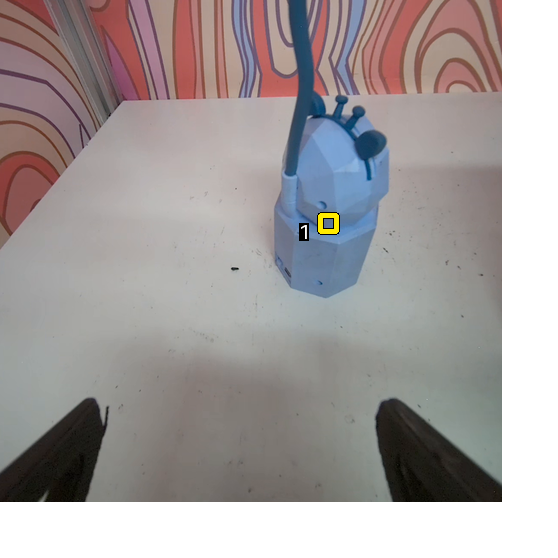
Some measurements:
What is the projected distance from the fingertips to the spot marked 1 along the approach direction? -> 7.2 centimeters
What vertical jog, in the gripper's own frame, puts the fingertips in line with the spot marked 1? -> 3.6 centimeters up
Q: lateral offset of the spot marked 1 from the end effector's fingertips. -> 4.5 centimeters to the right
